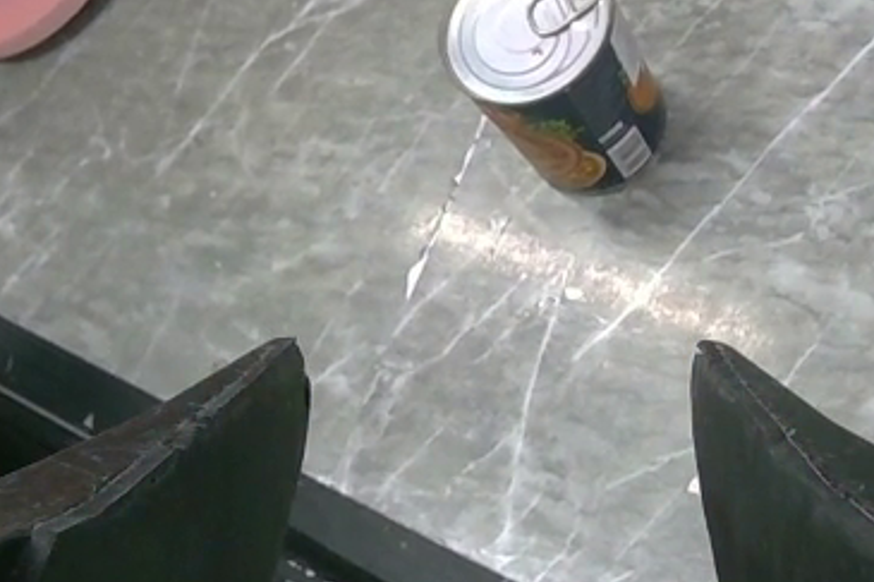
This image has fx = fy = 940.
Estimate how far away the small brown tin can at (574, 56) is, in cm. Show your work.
True span ≈ 6.7 cm
Endpoints: (496, 126), (621, 15)
Apparent span = √((621 − 496)² + (126 − 15)²) = 167 px
Distance = focal length × true span ÷ apparent span = 940 × 6.7 ÷ 167 = 37.7 cm
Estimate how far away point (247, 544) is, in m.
0.119
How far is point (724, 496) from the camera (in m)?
0.123
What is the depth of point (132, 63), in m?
0.607
